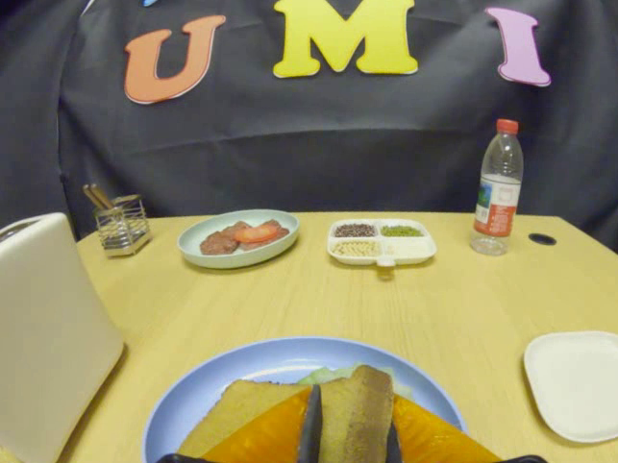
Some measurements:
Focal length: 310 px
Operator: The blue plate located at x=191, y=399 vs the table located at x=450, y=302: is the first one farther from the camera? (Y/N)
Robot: N
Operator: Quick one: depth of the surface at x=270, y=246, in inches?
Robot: 17.4in
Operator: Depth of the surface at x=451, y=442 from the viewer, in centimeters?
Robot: 7.3cm
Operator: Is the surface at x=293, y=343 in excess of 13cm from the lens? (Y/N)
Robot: Y
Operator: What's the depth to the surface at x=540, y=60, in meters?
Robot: 0.538m
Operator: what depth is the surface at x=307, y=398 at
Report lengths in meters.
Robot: 0.119m
